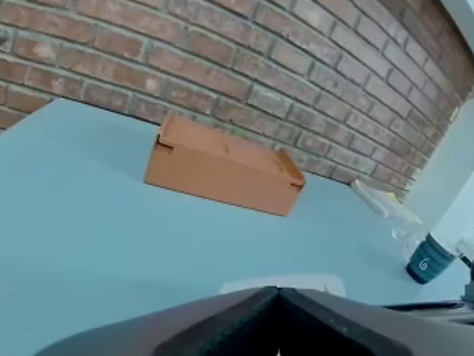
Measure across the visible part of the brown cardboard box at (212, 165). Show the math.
Real span ≈ 22.9 cm
Opposite edges: (154, 146), (297, 194)
Span in the image = √((297 - 154)² + (194 - 146)²) = 151 px
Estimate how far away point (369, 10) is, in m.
0.502
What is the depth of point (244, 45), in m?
0.470
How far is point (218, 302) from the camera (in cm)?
9.1
